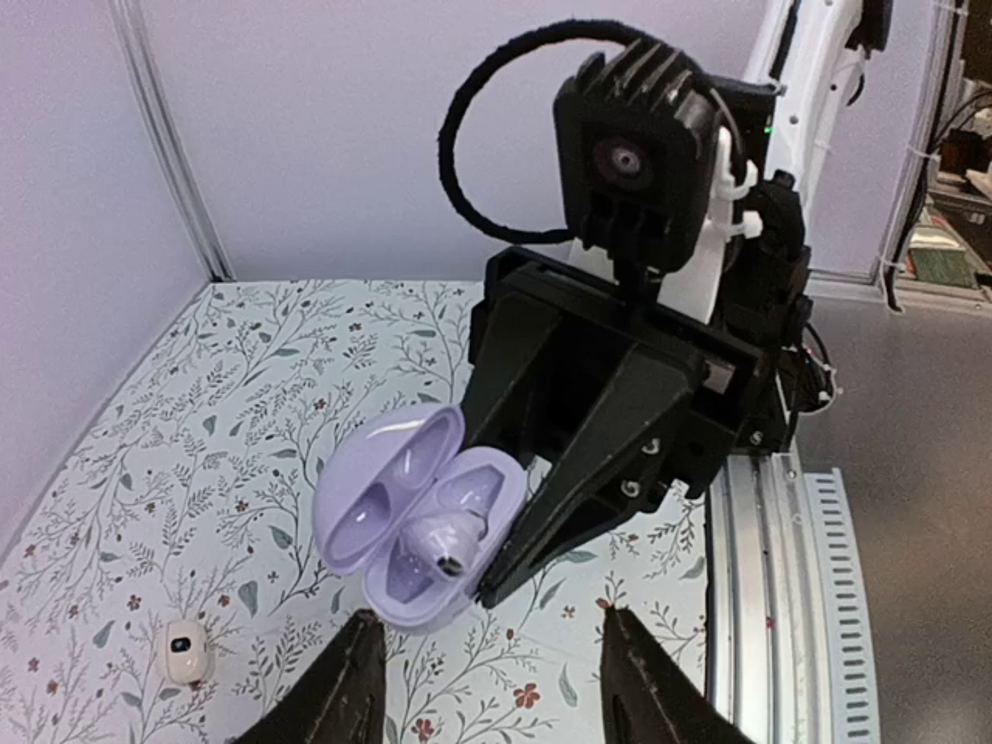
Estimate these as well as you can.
At the same range, which of the purple charging case seen at (400, 471) or the earbud seen at (442, 538) would return more points to a depth camera?
=> The purple charging case.
From a fixed spot the same distance from both, which of the purple charging case seen at (400, 471) or the earbud seen at (442, 538) would need more zoom to fill the frame?
=> The earbud.
